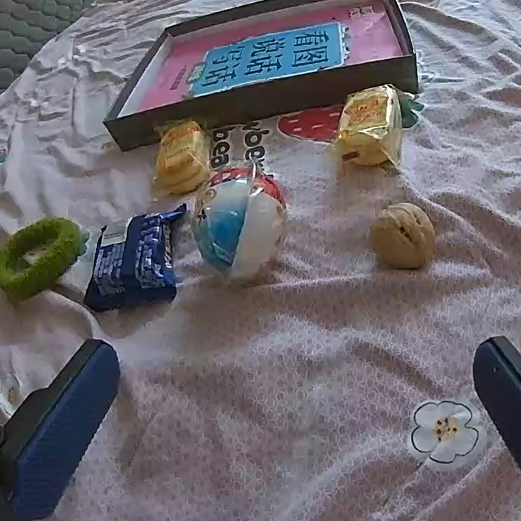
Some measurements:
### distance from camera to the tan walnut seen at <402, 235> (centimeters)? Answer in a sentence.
The tan walnut seen at <402, 235> sits 20.7 centimeters from the camera.

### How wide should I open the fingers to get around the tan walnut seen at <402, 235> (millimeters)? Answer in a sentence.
The width across the tan walnut seen at <402, 235> works out to 34 millimeters.

